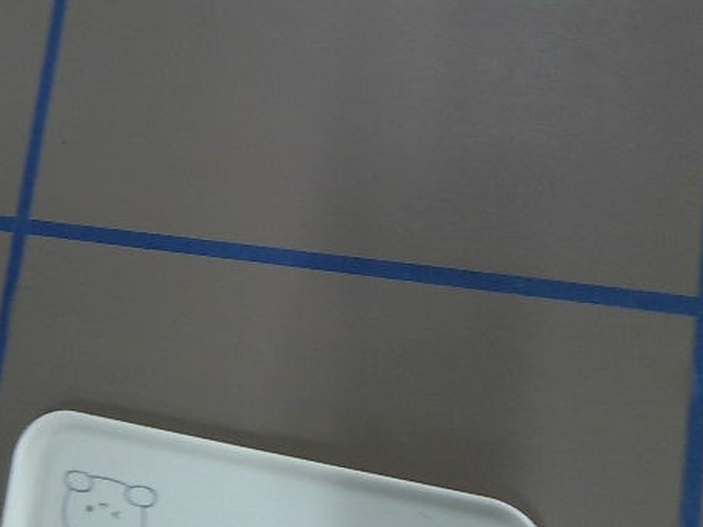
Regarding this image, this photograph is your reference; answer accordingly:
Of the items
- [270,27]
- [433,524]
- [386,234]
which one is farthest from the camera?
[270,27]

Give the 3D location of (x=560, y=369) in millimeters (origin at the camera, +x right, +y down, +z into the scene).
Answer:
(109, 56, 385)

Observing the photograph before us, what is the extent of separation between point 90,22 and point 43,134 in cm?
7.9

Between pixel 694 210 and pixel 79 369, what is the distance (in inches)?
14.12

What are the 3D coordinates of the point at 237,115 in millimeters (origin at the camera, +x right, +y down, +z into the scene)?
(-69, -90, 440)

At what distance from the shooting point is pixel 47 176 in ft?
1.501

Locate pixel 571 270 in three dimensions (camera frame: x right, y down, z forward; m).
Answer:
(0.116, 0.004, 0.391)

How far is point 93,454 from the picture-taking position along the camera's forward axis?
420mm

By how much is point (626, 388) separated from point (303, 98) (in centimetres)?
24.1

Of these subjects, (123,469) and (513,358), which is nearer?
(513,358)

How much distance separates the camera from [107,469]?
1.370 feet

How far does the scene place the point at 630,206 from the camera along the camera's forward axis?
1.283 feet

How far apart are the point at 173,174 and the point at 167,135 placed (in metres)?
0.026

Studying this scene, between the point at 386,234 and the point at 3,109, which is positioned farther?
the point at 3,109

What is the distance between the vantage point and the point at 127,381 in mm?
427

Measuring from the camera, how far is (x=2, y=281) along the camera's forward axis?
1.485 feet

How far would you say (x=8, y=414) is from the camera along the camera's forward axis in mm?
438

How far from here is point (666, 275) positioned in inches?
15.07

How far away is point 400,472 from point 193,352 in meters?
0.138

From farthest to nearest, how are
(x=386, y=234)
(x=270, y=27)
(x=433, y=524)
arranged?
(x=270, y=27)
(x=386, y=234)
(x=433, y=524)

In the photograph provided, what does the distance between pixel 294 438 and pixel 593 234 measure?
0.197 metres

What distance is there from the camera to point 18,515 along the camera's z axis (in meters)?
0.418
